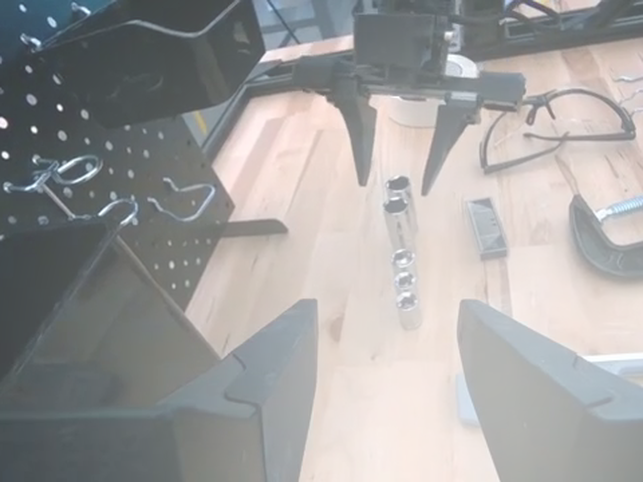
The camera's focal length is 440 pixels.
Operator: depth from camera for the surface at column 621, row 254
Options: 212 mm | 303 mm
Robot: 303 mm
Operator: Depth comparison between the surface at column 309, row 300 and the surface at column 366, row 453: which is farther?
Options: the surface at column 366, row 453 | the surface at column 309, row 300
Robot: the surface at column 366, row 453
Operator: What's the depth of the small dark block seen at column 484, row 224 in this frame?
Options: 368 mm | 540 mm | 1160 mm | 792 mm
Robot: 368 mm
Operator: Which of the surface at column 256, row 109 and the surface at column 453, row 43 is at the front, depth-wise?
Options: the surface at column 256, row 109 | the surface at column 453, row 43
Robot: the surface at column 453, row 43
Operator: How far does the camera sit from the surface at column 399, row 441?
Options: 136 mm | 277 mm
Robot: 277 mm
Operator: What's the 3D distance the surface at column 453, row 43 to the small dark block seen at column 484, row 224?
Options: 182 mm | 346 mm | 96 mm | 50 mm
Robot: 346 mm
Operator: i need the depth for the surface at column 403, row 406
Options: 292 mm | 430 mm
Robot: 292 mm
